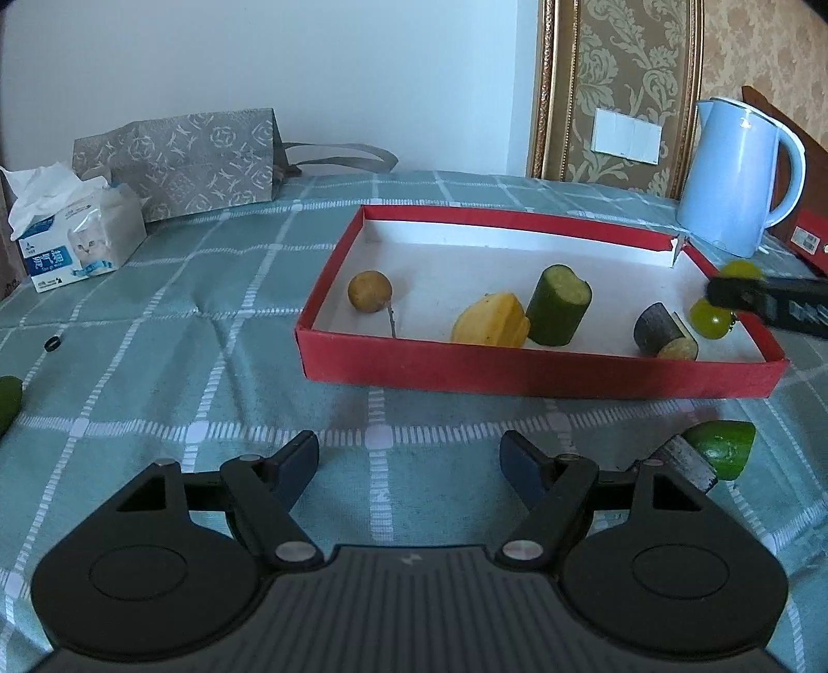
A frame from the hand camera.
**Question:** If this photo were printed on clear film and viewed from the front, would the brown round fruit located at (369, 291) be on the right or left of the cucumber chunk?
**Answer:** left

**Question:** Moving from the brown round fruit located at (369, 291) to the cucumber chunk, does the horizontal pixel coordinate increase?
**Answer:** yes

